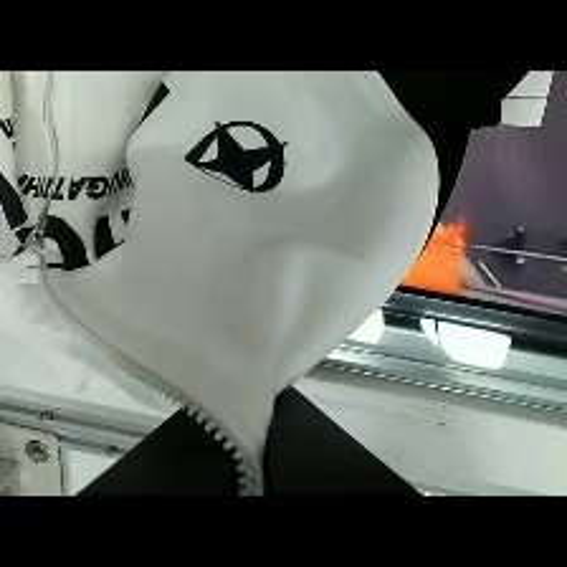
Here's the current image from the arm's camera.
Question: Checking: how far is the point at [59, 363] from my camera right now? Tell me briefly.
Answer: 424 millimeters.

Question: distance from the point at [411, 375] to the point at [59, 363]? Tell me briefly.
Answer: Looks like 247 millimeters.

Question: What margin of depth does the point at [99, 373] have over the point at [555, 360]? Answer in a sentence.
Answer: The point at [99, 373] is farther by 78 millimeters.

